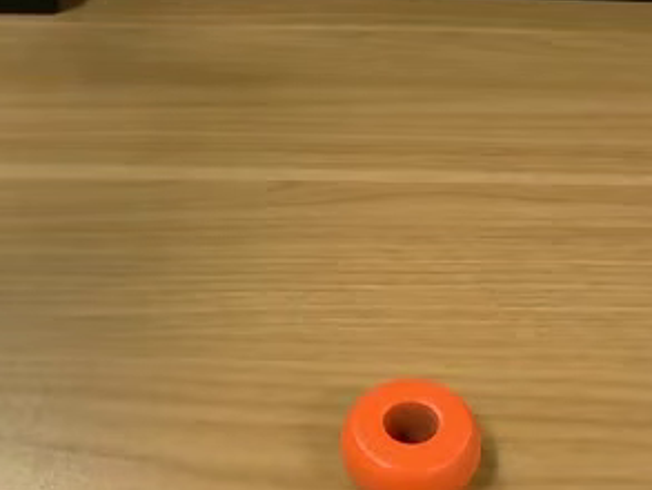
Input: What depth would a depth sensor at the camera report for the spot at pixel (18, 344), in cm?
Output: 32.7 centimeters.
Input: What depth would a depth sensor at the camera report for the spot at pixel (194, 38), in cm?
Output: 54.3 centimeters.
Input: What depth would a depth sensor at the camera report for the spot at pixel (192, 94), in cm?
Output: 48.5 centimeters.
